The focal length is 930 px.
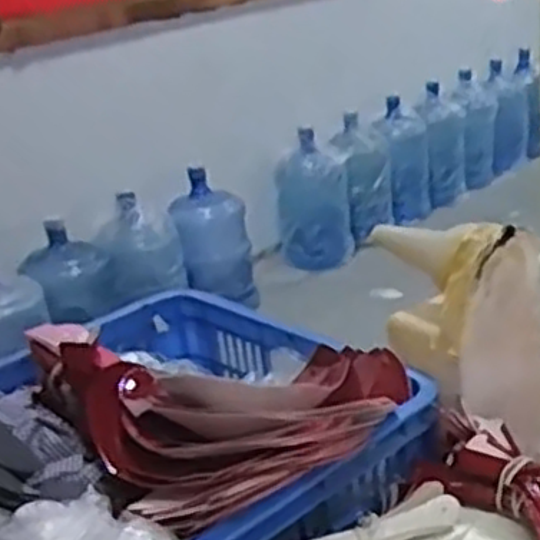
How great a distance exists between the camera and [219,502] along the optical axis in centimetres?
65.9

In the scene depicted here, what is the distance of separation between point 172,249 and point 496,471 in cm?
188.3

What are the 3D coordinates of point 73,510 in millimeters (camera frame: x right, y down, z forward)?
(-133, 164, 639)

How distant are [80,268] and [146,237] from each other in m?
0.204

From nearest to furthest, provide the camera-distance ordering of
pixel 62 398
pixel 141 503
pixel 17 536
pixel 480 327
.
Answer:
pixel 17 536
pixel 141 503
pixel 480 327
pixel 62 398

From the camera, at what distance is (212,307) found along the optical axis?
105.3cm

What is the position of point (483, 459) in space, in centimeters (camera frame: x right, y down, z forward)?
(17.0, 15.0, 71.7)

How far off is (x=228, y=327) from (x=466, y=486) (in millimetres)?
404

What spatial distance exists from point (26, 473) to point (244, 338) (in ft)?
1.126

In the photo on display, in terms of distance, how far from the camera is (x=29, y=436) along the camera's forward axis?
0.803 m

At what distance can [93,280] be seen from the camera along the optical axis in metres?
2.386

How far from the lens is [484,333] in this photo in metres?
0.789

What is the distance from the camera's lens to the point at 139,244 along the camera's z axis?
2456 millimetres

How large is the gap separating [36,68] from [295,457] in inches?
77.05

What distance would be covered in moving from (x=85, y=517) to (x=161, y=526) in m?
0.061

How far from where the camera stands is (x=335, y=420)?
27.27 inches

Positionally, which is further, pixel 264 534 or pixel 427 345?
pixel 427 345

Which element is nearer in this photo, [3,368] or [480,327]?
[480,327]

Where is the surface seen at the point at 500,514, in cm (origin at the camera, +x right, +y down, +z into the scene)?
(18.4, 19.6, 71.4)

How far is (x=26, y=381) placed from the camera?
3.099ft

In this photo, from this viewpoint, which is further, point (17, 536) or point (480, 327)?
point (480, 327)

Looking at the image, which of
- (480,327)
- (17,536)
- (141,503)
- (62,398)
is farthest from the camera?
(62,398)

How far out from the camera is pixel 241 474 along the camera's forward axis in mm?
669
